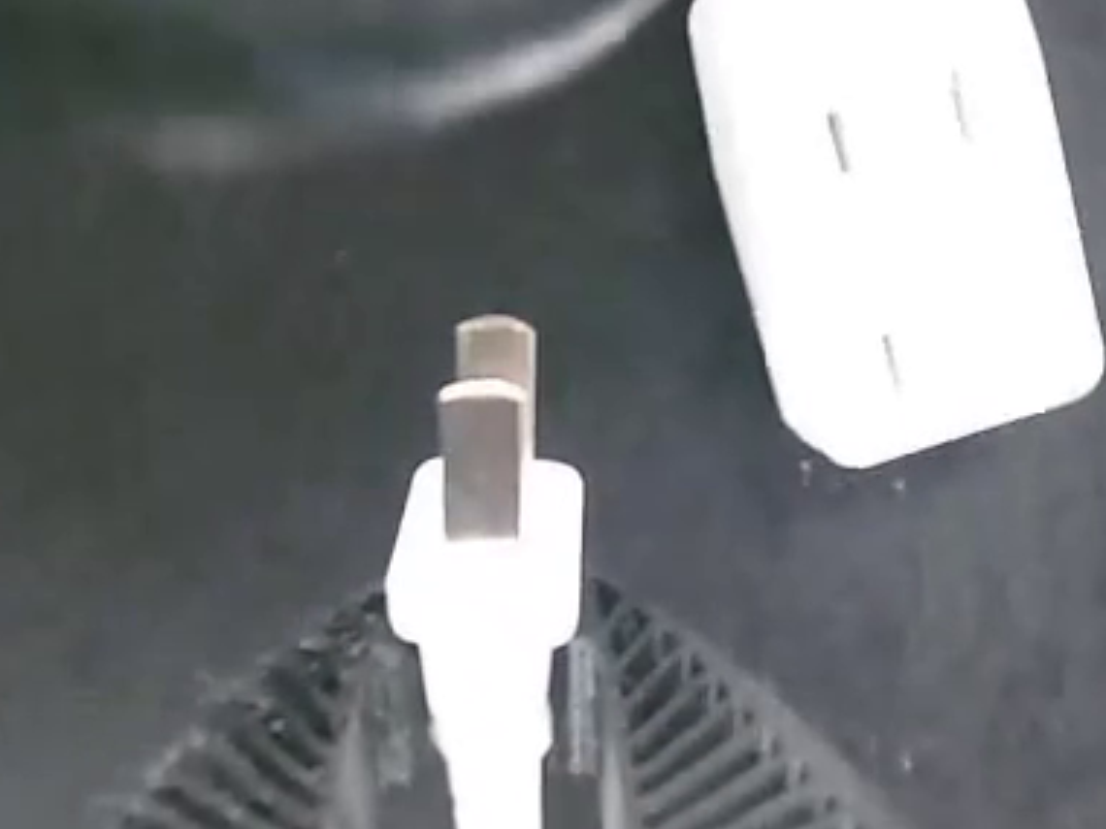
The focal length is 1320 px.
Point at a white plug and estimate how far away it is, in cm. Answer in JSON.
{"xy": [886, 152], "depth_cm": 11.8}
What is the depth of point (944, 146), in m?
0.118
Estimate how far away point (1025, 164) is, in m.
0.119
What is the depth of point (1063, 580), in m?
0.155
